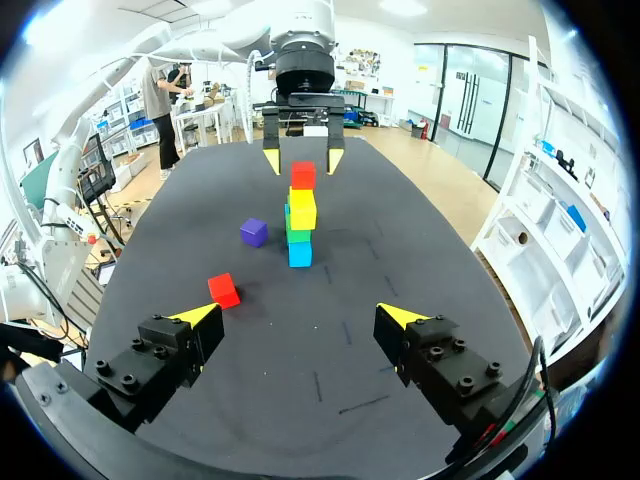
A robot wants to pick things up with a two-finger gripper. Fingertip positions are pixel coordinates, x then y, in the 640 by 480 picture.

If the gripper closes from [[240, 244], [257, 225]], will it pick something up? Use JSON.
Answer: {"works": true}

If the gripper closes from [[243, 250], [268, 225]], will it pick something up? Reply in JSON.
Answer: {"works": true}

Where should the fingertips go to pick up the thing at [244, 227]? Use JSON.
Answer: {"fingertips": [[243, 250], [269, 225]]}

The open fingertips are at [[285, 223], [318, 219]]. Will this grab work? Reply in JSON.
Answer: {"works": true}

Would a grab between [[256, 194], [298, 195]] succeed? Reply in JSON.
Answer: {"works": false, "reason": "slips"}

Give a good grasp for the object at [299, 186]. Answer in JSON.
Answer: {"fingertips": [[281, 190], [322, 191]]}

